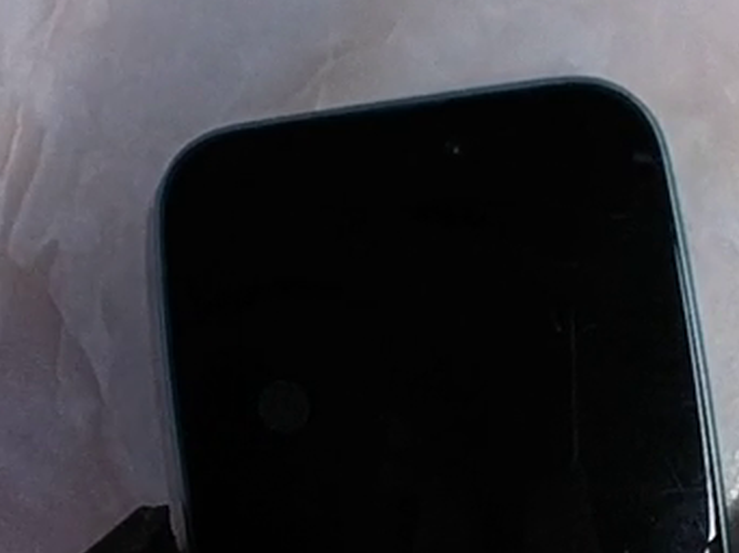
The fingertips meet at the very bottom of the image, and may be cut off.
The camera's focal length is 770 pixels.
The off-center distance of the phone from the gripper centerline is 6 mm left.
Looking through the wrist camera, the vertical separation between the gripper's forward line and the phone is 18 mm up.
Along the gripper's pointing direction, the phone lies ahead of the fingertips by 7 mm.
